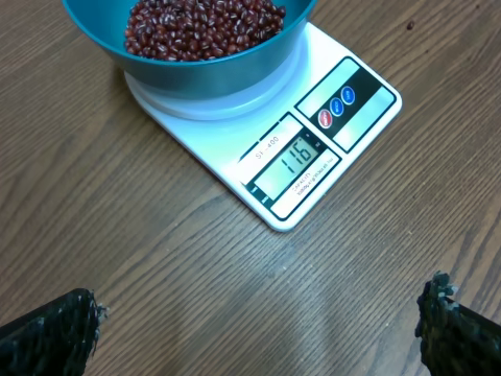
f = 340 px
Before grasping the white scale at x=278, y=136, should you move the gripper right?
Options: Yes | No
Yes
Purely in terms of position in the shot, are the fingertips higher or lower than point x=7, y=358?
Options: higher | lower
higher
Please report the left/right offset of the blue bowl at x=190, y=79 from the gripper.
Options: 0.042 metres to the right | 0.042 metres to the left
0.042 metres to the left
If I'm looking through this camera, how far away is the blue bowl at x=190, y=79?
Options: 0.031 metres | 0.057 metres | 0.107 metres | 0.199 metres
0.199 metres
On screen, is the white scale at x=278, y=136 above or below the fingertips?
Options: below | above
above
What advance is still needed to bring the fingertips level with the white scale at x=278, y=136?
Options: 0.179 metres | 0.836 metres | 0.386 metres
0.179 metres
